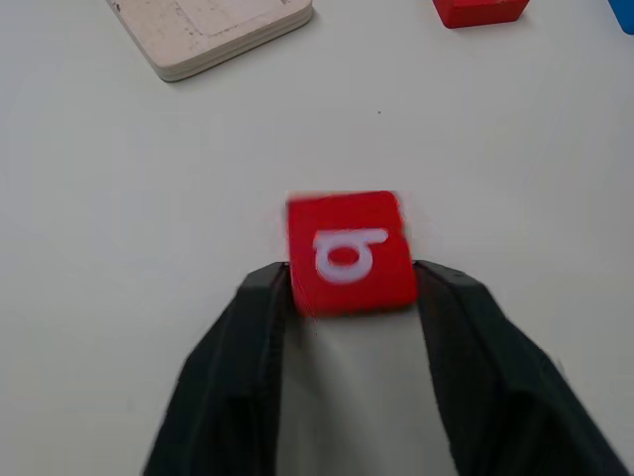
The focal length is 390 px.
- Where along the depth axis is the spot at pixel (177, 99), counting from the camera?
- approx. 127 mm
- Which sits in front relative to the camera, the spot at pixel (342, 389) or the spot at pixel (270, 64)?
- the spot at pixel (342, 389)
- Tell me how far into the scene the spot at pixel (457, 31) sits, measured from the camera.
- approx. 148 mm
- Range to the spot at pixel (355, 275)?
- approx. 98 mm
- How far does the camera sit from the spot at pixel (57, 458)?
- approx. 91 mm
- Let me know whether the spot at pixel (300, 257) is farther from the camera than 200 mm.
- no
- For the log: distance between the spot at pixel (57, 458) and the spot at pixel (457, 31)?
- approx. 184 mm
